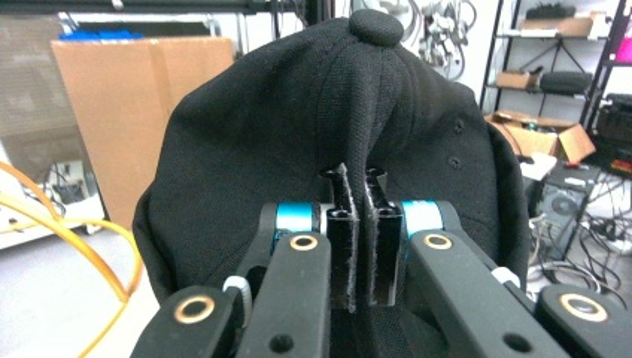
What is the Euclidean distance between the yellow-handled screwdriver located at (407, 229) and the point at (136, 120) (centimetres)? I don't see a yellow-handled screwdriver.
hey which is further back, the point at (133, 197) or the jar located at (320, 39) This image doesn't seem to have a jar in it.
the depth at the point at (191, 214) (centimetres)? About 16.0 cm
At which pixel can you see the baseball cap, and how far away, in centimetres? (298, 134), 15.2 cm
